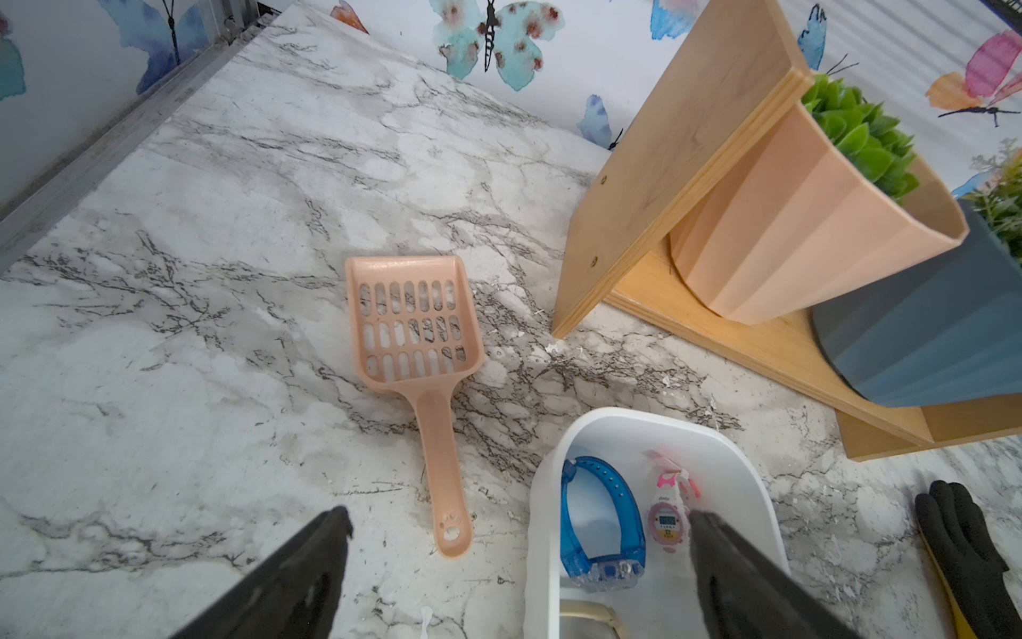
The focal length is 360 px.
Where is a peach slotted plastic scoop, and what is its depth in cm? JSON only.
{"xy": [417, 340], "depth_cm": 27.3}
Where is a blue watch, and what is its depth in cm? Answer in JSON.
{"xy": [612, 571], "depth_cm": 21.2}
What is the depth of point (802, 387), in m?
0.298
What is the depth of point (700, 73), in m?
0.213
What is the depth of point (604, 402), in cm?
30.9
